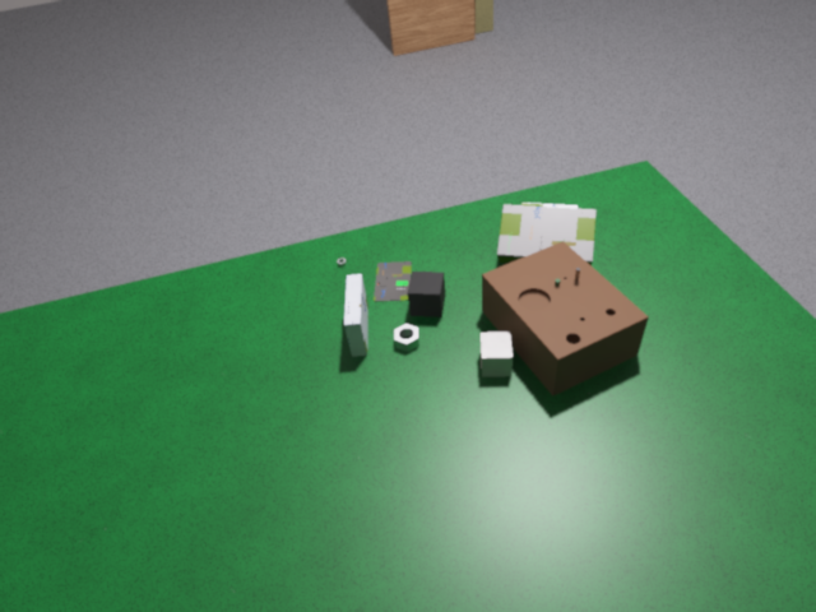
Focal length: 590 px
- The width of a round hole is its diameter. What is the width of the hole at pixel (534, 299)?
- 0.041 m
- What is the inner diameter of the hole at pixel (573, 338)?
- 0.017 m
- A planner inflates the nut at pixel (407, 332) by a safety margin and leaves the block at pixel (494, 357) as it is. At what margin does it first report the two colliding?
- 0.084 m
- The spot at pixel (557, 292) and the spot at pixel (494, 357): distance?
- 0.120 m
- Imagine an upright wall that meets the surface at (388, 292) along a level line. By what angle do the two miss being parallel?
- 90°
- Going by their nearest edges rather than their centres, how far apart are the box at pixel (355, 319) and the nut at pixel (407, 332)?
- 0.039 m
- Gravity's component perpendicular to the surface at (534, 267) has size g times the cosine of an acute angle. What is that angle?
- 0°
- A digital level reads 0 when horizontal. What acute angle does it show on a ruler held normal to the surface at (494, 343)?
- 90°
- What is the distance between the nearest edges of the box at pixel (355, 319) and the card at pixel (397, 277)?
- 0.013 m
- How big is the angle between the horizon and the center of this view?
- 45°
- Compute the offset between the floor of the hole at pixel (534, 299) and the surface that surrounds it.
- 0.007 m
